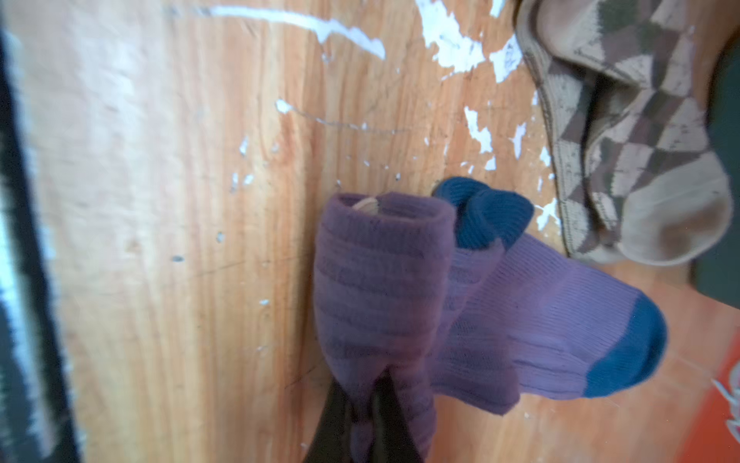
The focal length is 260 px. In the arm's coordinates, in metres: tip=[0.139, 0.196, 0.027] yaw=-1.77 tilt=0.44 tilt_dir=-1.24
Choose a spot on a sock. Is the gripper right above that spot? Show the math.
Sock: pixel (579, 326)
Spot straight below the gripper: (345, 343)
Error right in the image: about 0.136 m
Error up in the image: about -0.018 m (as if seen from straight overhead; perspective puts the point's pixel above the landing spot)
Image right, in the arm's axes = (cos(yaw), sin(yaw)) = (cos(-1.77), sin(-1.77)) = (-0.198, -0.980)
Image up, in the arm's axes = (-sin(yaw), cos(yaw)) = (0.980, -0.198)
Move = error right * image right + error up * image up = 0.136 * (-0.198, -0.980) + (-0.018) * (0.980, -0.198) = (-0.045, -0.130) m
Goal = tip + move = (0.139, 0.196) + (-0.045, -0.130) = (0.094, 0.066) m
Length of the move = sqrt((-0.045)^2 + (-0.130)^2) = 0.138 m
Lined up (within 0.02 m)? 0.138 >= 0.02, so no
